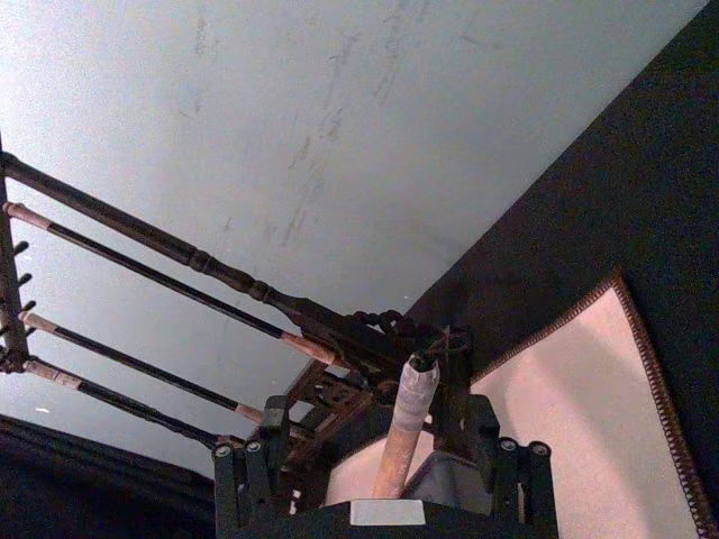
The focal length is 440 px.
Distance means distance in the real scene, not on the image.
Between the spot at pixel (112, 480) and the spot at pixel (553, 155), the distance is forty-three inches.
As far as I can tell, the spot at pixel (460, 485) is eight inches from the camera.
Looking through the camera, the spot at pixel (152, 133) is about sixteen inches away.
